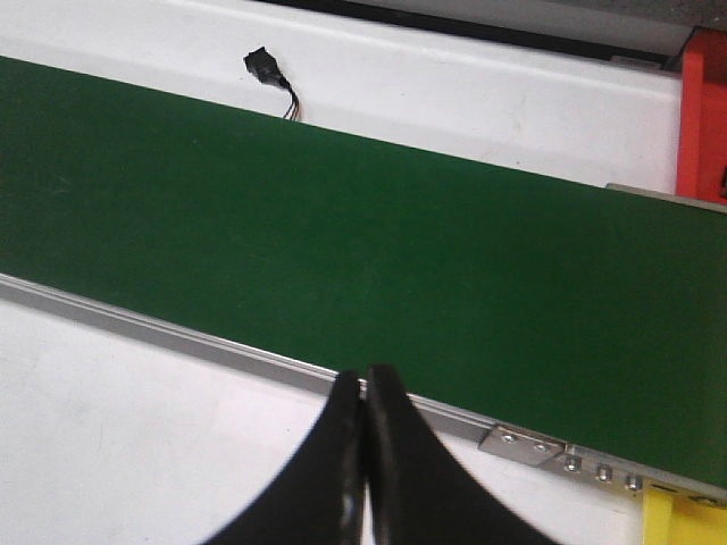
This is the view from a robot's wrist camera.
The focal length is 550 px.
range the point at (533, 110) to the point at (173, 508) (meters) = 0.368
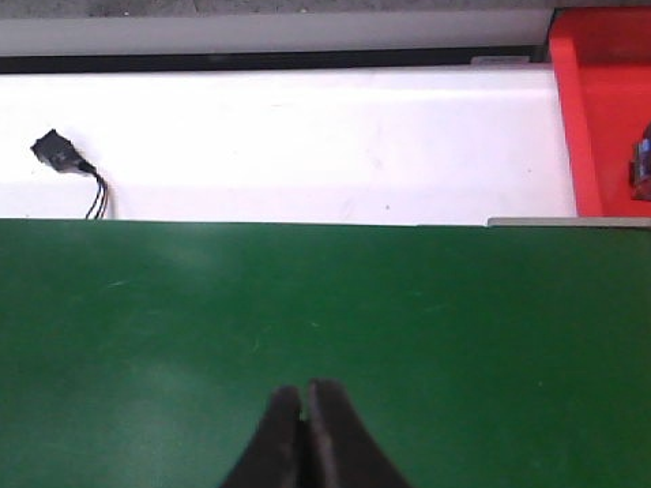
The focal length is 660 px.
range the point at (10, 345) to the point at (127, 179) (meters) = 0.156
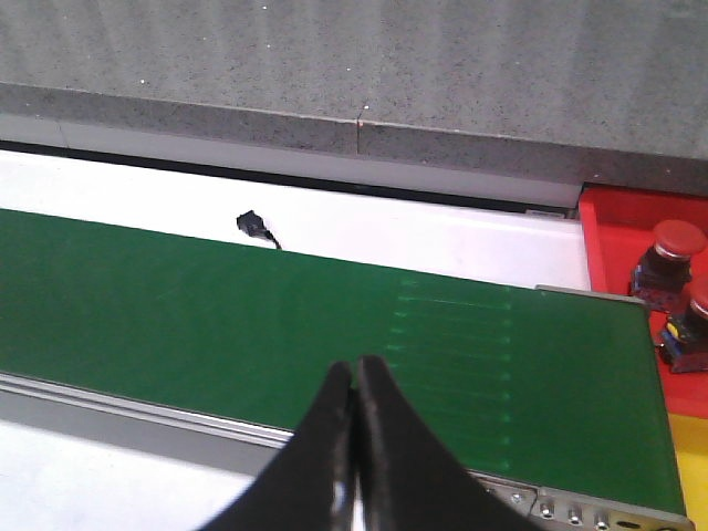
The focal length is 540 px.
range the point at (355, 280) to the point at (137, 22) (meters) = 0.501
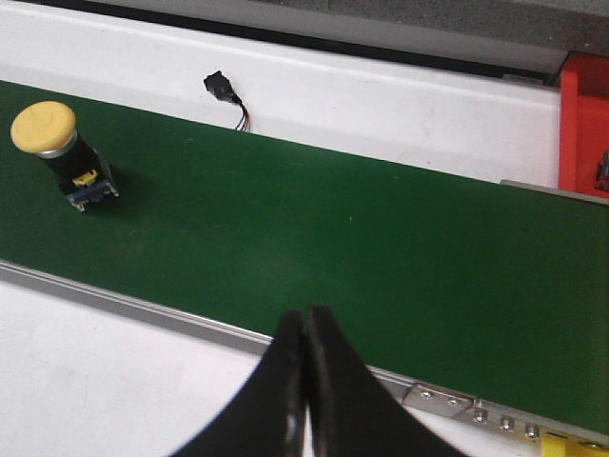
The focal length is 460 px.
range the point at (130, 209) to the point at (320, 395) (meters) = 0.287
